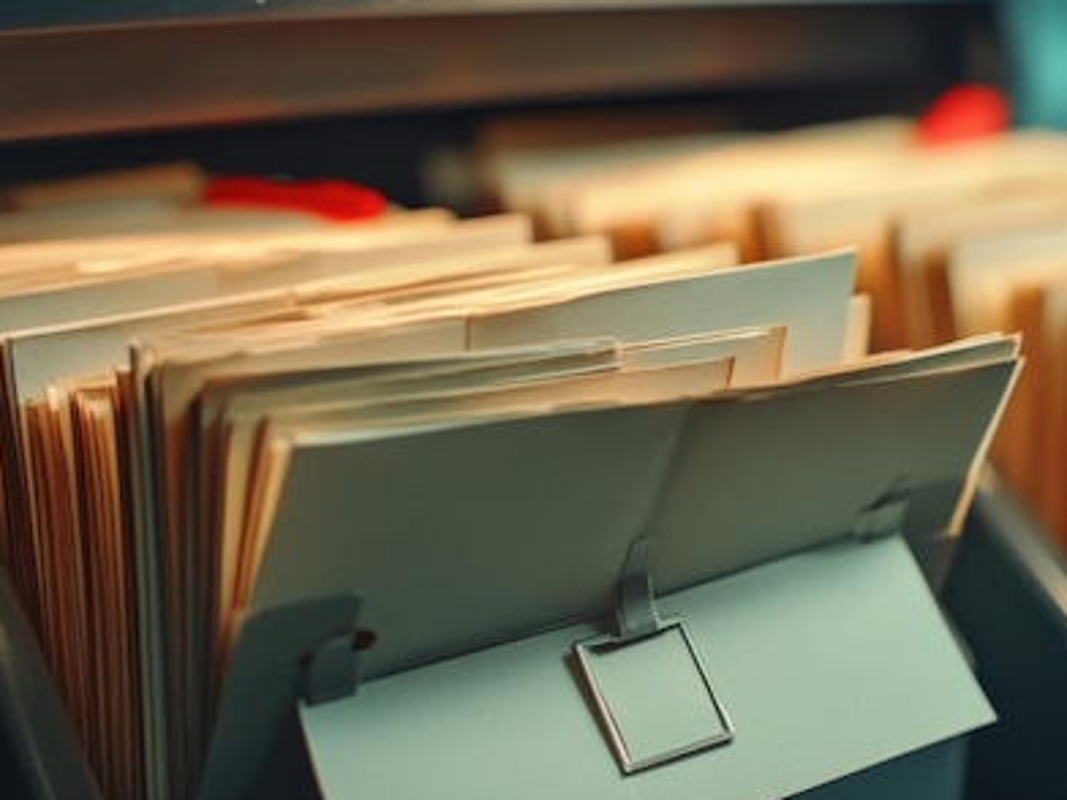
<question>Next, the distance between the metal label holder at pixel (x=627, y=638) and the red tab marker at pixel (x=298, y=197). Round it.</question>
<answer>0.41 m.</answer>
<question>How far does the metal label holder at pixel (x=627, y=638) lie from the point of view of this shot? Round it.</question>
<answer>0.98 m.</answer>
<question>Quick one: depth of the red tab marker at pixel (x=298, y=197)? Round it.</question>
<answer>1.30 m.</answer>
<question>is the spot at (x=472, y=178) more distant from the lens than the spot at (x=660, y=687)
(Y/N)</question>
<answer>Y.</answer>
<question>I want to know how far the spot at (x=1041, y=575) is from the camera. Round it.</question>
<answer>1.21 m.</answer>
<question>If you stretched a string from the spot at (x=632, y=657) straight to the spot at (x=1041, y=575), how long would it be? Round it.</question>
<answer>0.29 m.</answer>
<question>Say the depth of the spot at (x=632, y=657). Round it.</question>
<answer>0.98 m.</answer>
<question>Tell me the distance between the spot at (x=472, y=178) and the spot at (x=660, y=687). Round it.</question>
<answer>0.53 m.</answer>
